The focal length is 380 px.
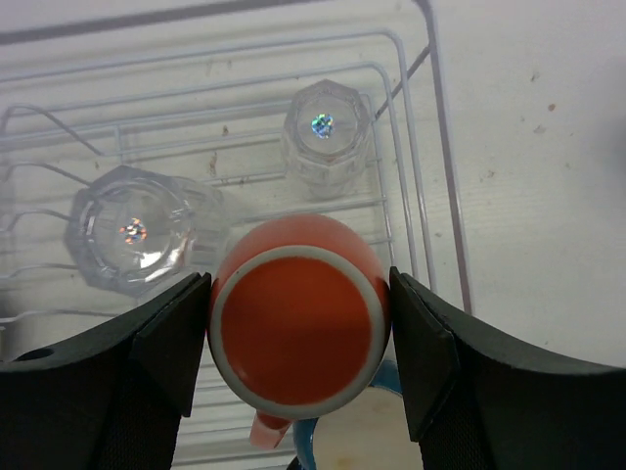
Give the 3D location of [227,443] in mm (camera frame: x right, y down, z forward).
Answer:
(-71, 158, 293)

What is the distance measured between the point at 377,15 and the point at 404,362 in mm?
284

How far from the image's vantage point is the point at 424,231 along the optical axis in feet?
0.717

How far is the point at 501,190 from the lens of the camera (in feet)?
0.965

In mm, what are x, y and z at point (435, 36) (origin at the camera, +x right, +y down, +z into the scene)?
(92, -159, 298)

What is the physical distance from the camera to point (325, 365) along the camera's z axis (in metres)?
0.121

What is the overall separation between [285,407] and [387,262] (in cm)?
18.7

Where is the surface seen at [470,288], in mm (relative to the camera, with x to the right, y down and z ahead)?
(117, 39, 292)

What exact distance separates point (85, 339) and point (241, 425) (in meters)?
0.239

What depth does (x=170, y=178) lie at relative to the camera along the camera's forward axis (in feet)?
0.627

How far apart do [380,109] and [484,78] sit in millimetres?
86

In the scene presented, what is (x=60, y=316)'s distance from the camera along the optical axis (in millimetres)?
301

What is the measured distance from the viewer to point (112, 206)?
0.623 feet

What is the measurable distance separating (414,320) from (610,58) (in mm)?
319

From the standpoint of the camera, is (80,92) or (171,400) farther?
(80,92)

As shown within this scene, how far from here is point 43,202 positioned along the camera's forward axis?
0.305 meters

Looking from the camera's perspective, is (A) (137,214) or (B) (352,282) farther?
(A) (137,214)

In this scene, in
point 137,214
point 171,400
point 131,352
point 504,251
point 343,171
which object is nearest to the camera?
point 131,352

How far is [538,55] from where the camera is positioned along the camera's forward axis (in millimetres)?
297

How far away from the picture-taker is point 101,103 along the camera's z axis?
0.304 m

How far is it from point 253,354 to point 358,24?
0.280m

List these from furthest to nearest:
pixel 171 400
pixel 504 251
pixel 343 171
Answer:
1. pixel 504 251
2. pixel 343 171
3. pixel 171 400

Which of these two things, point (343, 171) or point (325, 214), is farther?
point (325, 214)
